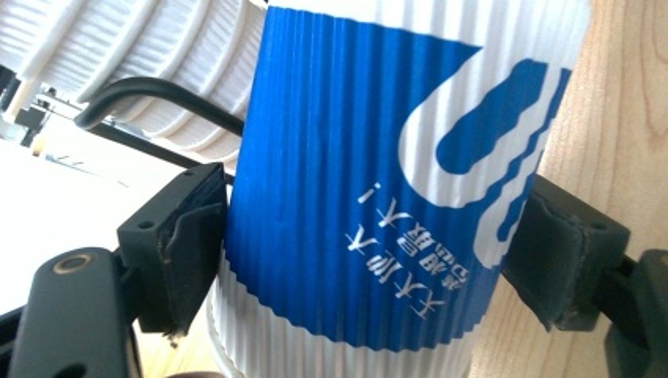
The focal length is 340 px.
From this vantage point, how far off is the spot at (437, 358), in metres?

About 0.07 metres

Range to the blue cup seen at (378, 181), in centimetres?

About 6 centimetres

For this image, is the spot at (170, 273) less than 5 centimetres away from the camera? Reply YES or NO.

NO

